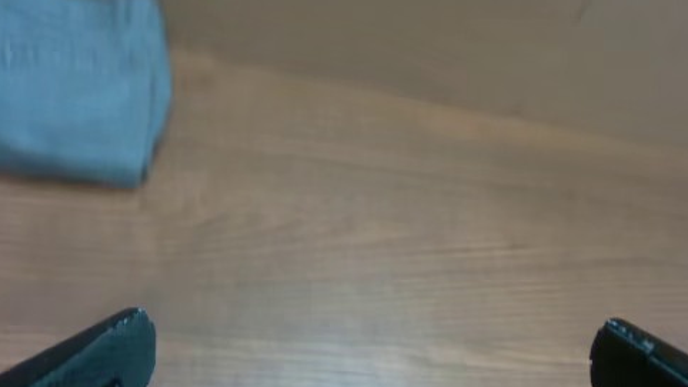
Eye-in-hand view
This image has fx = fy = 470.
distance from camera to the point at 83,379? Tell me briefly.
About 77 mm.
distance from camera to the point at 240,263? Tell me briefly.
About 377 mm.
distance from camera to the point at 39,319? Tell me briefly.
About 311 mm.
